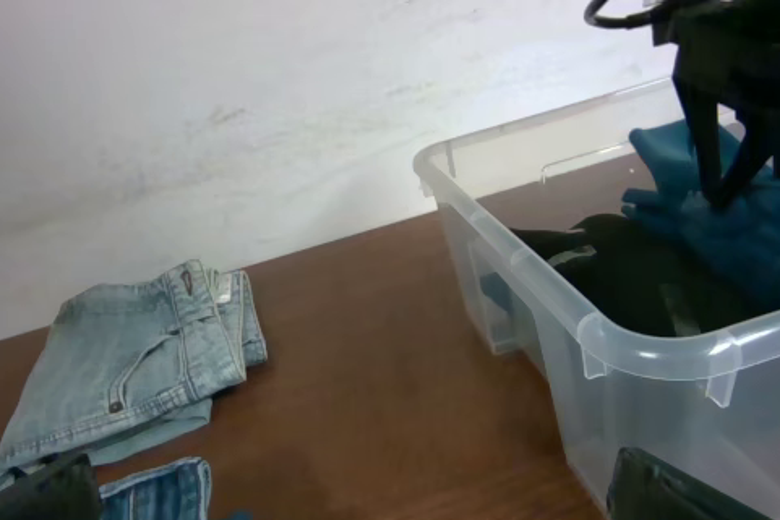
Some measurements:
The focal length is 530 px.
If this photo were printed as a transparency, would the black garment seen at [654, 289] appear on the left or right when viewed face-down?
left
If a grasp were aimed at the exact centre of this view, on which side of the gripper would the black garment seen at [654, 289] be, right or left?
right
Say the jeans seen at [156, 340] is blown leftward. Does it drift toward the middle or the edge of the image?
the edge
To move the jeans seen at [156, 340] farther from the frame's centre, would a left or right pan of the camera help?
right
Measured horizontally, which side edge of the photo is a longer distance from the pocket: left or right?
right
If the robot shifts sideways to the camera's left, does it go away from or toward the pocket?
toward
